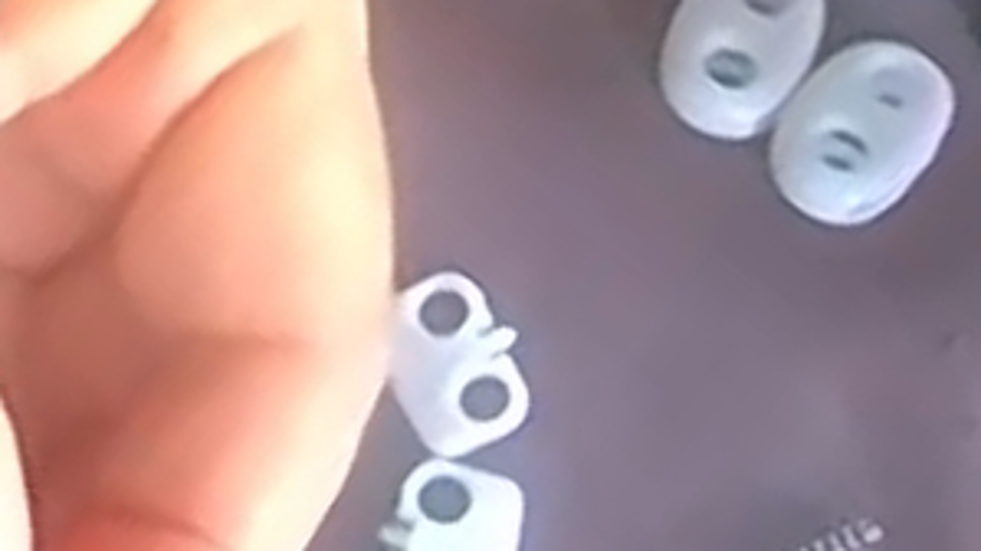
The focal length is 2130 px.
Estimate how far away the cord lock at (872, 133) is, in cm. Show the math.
Opposite edges: (921, 51), (794, 208)
Actual span ≈ 2.1 cm
Span in pixels = √((921 − 794)² + (208 − 51)²) = 202 px
Distance from the camera = focal length × actual span / span in pixels = 2130 × 2.1 / 202 = 22.1 cm
